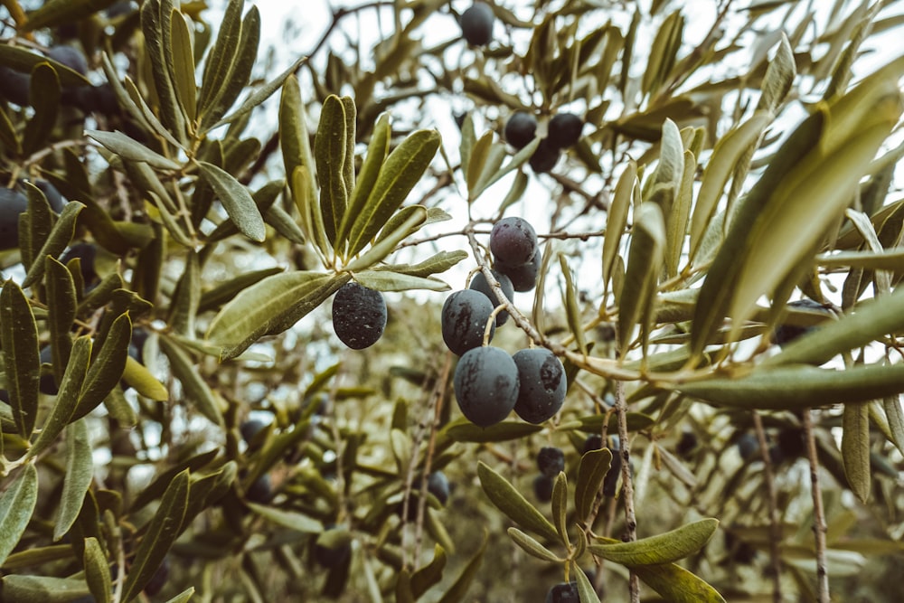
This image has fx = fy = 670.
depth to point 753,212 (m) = 0.134
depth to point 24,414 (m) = 0.184
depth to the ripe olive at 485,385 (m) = 0.178
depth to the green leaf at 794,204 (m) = 0.122
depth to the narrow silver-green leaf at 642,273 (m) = 0.145
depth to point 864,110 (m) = 0.130
